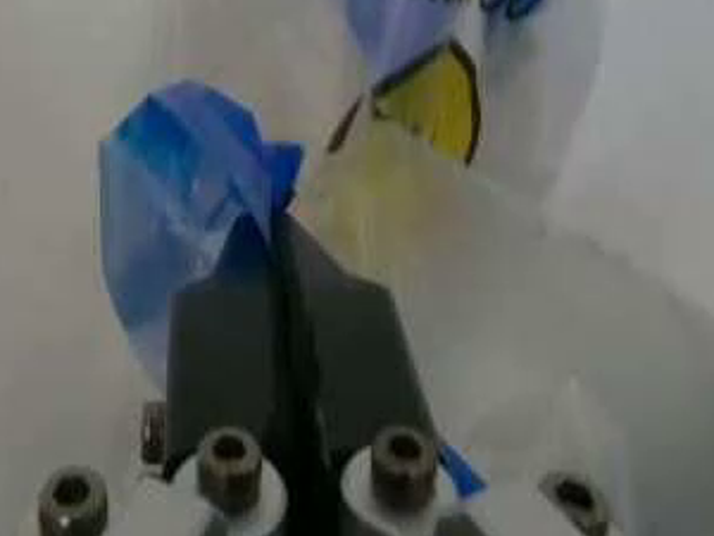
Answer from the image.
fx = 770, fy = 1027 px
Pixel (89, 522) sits 82 millimeters from the camera.
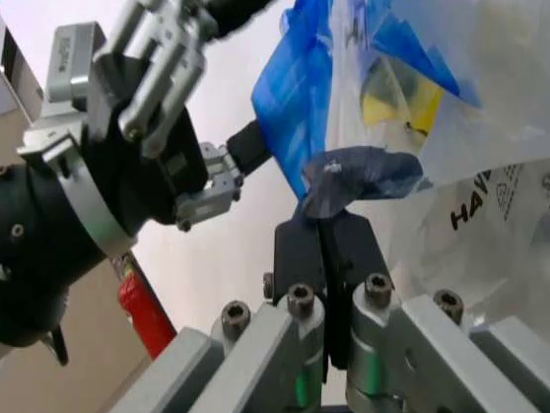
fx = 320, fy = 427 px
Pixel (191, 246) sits 690 millimeters from the camera.
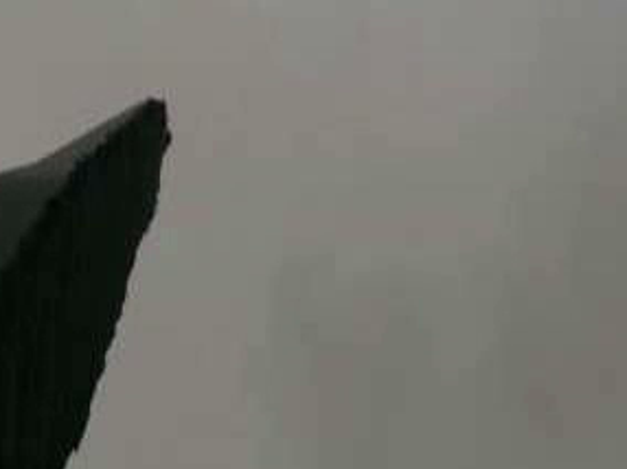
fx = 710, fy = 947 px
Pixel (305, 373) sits 382 millimeters from the camera.
